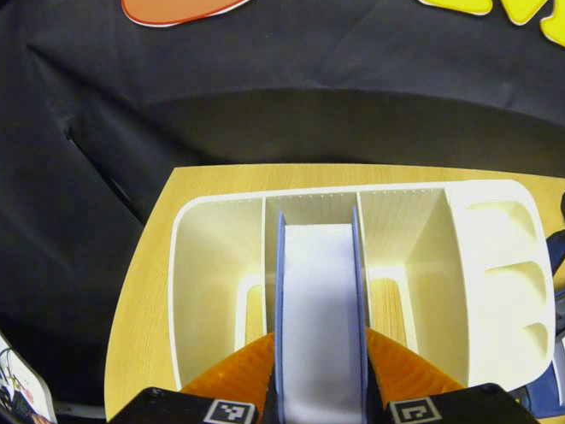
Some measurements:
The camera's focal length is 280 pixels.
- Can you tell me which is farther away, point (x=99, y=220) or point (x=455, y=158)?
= point (x=99, y=220)
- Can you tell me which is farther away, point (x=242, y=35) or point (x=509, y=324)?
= point (x=242, y=35)
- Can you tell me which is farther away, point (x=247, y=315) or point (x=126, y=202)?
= point (x=126, y=202)
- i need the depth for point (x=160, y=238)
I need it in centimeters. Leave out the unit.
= 45.5
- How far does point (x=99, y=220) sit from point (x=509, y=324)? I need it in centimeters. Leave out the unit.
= 80.3
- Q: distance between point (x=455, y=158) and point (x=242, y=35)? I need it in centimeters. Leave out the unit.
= 43.0
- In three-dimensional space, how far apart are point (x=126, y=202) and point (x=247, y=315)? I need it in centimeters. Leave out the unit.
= 55.0
